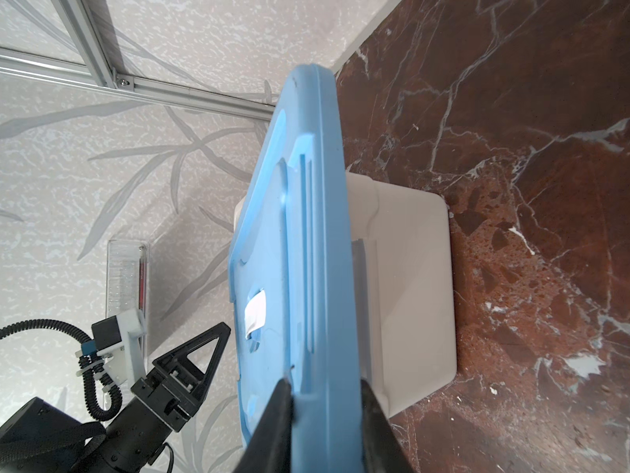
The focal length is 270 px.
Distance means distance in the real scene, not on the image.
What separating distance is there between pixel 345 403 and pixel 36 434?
0.326m

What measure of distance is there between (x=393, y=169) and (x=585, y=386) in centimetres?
26.5

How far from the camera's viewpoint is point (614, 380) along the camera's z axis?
0.561 ft

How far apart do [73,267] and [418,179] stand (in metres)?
0.659

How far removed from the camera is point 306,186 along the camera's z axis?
0.104 metres

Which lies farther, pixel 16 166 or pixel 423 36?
pixel 16 166

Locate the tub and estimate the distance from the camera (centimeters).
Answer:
(413, 287), 23.4 centimeters

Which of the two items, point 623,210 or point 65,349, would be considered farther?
point 65,349

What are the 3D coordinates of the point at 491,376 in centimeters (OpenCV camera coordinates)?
(16.3, 12.1, 24.2)

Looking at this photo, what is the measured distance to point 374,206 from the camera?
215 millimetres

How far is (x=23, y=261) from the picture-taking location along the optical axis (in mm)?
511

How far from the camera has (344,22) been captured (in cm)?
42.9

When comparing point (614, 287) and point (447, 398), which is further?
point (447, 398)

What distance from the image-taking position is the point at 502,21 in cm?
23.0

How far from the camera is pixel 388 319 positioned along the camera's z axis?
21.3 centimetres

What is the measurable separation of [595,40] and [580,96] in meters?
0.033

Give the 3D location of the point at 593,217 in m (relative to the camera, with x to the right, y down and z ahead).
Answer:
(0.191, -0.012, 0.179)

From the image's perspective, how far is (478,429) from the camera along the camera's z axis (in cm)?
25.4

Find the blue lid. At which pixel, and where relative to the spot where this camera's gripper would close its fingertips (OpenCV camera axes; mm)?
(311, 245), offset (-2, -48, 0)
